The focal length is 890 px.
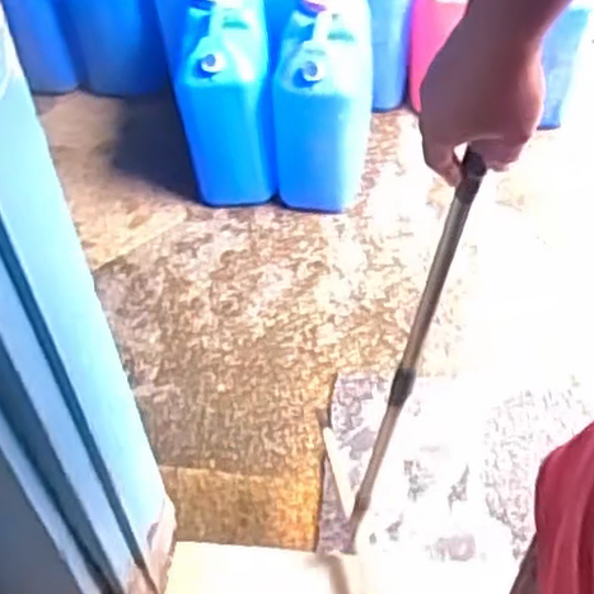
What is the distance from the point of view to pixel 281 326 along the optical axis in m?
1.795

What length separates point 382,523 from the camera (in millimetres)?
1365

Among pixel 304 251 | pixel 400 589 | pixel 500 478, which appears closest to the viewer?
pixel 400 589

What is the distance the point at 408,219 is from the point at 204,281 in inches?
17.88

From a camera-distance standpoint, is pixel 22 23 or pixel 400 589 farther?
pixel 22 23

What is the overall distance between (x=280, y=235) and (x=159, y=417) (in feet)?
1.557

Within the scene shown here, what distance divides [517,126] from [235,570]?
0.943m

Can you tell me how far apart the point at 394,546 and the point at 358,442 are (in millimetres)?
160

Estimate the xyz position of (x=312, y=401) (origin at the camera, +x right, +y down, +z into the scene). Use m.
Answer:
(0.031, 0.187, 1.675)

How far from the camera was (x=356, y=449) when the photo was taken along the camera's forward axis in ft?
4.545

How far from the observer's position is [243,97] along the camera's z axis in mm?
1674

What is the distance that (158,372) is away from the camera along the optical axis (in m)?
1.744

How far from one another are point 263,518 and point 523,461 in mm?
452

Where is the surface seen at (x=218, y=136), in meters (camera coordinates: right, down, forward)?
(-0.158, -0.325, 1.782)

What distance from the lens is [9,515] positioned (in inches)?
43.75

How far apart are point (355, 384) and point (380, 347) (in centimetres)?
11.1

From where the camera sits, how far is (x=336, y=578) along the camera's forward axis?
1314 millimetres

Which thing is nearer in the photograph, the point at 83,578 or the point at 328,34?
the point at 83,578

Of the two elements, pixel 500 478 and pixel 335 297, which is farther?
pixel 335 297

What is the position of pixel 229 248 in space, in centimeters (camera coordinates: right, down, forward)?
(-14.1, -10.6, 190.3)

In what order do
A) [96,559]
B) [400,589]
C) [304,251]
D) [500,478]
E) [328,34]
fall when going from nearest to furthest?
[96,559] < [400,589] < [500,478] < [328,34] < [304,251]

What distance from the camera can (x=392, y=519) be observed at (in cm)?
136.6

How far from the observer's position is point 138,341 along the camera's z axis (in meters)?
1.786
